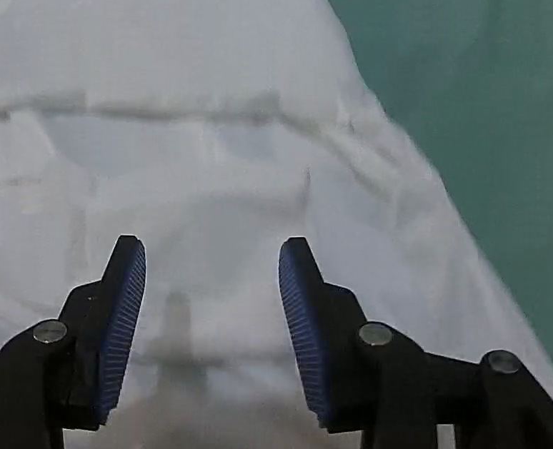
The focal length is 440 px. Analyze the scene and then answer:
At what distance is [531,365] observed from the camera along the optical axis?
0.14 m

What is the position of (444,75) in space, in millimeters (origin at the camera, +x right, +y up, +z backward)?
(86, 70, -200)

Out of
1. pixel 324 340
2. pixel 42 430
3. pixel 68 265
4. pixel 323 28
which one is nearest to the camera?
pixel 42 430

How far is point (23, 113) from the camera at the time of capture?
0.21 meters

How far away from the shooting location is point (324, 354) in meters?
0.08

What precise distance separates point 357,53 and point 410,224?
9.7cm

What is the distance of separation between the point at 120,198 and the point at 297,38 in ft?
0.38

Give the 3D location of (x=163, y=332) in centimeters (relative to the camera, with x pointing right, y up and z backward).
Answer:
(-4.1, -4.2, -16.1)

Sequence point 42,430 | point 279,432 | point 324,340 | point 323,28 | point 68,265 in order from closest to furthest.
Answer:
point 42,430 < point 324,340 < point 279,432 < point 68,265 < point 323,28

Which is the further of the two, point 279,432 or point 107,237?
point 107,237

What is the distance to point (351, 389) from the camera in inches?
3.03

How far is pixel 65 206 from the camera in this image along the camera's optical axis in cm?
18.4

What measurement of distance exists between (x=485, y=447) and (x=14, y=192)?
0.21 meters

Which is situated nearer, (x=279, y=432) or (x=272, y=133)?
(x=279, y=432)

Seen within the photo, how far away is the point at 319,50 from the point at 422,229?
97mm

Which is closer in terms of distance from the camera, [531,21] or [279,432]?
[279,432]

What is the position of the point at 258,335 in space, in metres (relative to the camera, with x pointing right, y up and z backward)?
(-0.006, -0.041, -0.159)

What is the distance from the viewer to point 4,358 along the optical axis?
0.07 meters

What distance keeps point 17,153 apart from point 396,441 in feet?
0.70

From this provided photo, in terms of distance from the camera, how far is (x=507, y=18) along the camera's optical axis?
21.1cm

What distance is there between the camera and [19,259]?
0.18m

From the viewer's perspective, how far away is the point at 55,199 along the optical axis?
0.18m
